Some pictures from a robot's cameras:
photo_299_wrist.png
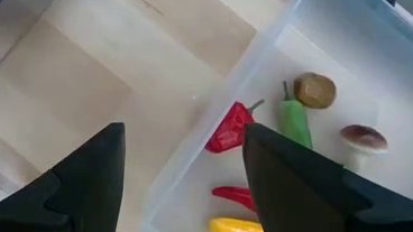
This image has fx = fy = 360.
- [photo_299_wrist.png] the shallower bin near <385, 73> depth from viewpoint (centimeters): 27
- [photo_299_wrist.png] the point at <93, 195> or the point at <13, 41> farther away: point at <13, 41>
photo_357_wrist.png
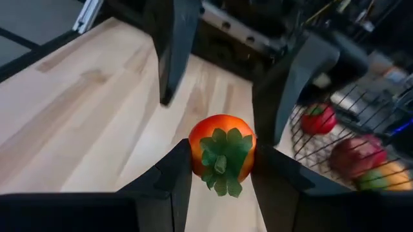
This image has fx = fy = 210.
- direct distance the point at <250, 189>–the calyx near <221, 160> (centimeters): 25
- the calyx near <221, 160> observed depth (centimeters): 9
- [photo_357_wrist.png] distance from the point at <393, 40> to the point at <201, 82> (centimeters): 518
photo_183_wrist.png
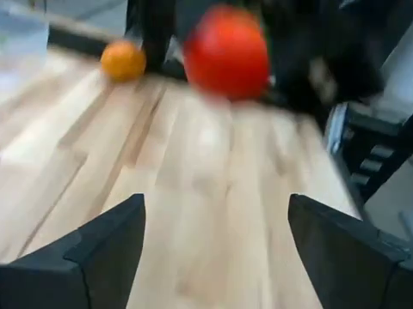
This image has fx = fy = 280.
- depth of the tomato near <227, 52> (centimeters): 10
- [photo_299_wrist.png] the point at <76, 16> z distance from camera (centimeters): 22
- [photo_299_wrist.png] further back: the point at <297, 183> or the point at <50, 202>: point at <297, 183>
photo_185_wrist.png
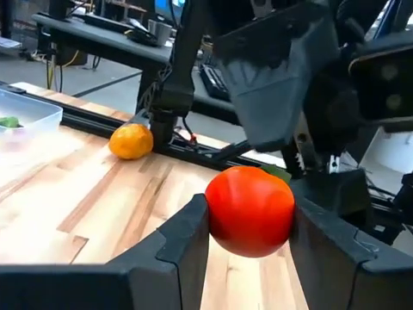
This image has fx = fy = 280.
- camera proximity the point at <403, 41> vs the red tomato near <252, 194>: red tomato near <252, 194>
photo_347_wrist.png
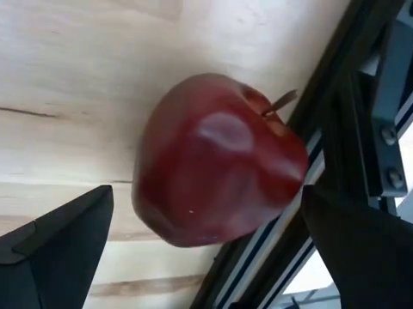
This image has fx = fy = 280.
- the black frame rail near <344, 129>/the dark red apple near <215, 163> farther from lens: black frame rail
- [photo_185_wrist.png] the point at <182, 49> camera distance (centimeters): 51
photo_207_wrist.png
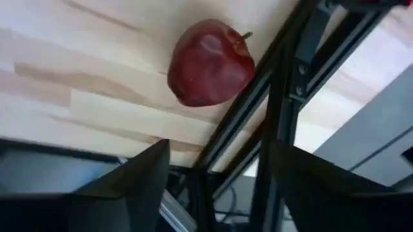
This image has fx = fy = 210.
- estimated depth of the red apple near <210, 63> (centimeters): 16
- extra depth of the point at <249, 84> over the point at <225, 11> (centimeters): 5
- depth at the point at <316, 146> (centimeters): 35
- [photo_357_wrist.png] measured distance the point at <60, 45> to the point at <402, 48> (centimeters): 551
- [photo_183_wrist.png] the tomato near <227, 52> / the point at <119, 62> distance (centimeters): 43
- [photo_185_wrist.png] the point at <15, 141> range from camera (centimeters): 43
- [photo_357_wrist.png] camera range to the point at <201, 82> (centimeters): 45
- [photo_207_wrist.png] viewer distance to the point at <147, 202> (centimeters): 7
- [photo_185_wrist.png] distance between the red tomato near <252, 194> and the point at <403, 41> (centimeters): 13
